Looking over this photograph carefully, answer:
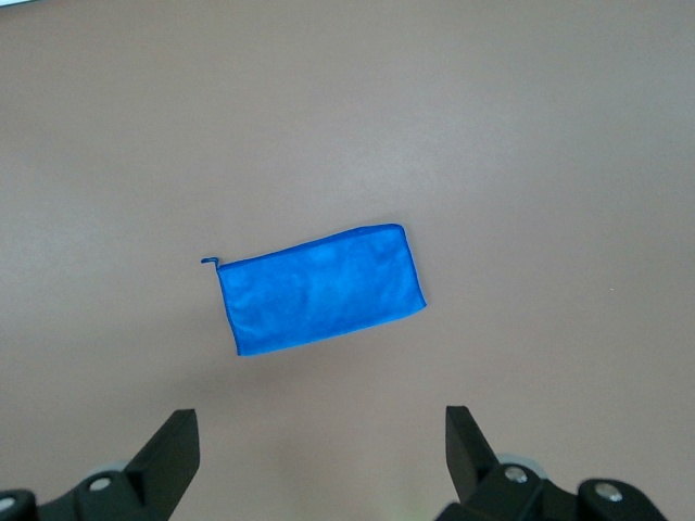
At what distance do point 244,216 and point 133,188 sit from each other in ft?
0.571

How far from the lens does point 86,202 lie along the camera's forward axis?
64.1cm

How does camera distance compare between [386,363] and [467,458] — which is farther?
[386,363]

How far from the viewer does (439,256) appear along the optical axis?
659 millimetres

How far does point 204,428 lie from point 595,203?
0.712m

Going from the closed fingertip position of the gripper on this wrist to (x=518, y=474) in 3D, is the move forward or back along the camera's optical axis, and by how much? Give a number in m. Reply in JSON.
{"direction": "back", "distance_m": 0.059}

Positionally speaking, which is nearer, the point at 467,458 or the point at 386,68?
the point at 467,458

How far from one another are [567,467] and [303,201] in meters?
0.602

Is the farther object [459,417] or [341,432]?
[341,432]

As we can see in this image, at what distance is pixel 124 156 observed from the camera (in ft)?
2.083

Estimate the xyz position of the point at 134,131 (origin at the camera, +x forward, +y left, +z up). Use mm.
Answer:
(632, 327, 198)

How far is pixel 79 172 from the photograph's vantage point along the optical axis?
25.05 inches

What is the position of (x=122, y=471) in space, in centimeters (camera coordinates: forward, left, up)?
(11.3, 6.2, -5.7)

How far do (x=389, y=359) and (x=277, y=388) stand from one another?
0.184m

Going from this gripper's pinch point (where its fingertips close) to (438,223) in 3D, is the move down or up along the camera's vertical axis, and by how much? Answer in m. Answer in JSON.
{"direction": "up", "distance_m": 0.121}

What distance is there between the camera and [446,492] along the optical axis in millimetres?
675

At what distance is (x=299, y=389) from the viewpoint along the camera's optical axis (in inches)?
26.41

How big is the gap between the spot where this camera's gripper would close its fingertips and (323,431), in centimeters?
55.6

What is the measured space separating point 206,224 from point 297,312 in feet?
0.641

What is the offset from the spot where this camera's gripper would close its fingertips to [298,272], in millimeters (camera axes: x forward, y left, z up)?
(486, 70, 43)

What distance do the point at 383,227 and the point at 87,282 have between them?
470 mm

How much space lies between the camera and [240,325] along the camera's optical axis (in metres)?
0.656

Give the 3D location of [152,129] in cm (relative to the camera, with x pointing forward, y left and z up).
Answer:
(63.2, 29.9, 20.1)

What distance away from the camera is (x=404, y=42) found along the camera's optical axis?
62.3 centimetres

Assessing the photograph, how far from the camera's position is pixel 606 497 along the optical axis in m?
0.094
